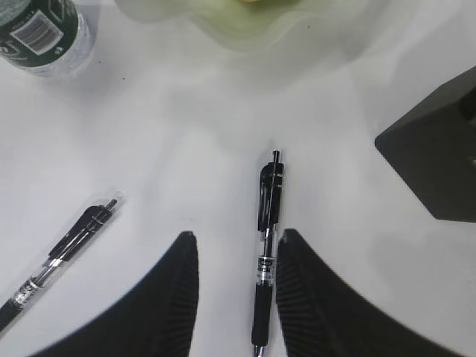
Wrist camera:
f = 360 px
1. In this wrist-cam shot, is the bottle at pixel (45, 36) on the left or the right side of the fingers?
Left, I think.
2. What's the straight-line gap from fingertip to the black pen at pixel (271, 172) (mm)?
About 142 mm straight-line.
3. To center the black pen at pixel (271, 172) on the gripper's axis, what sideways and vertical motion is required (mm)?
It's 28 mm right and 40 mm down in the gripper's frame.
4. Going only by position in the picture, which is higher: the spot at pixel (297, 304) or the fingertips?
In the picture, the fingertips appear higher than the spot at pixel (297, 304).
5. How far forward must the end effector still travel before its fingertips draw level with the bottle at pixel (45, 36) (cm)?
13.9 cm in the pointing direction.
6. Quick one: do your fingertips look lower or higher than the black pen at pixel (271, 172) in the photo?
The fingertips are lower in the photo.
